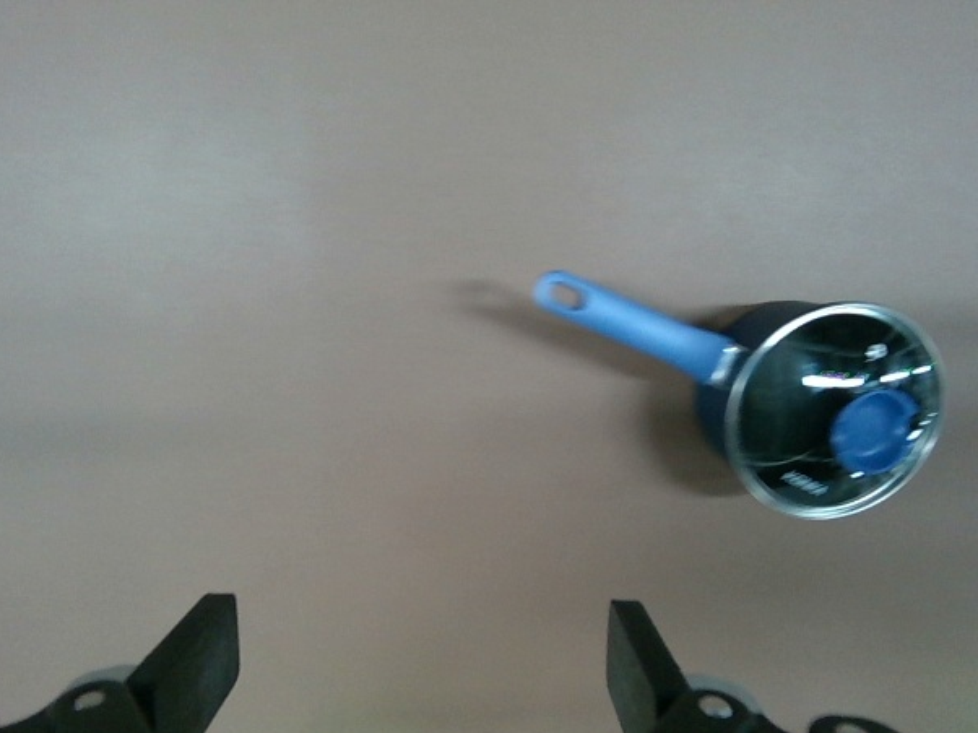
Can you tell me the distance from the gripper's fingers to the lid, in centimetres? 43.5 centimetres
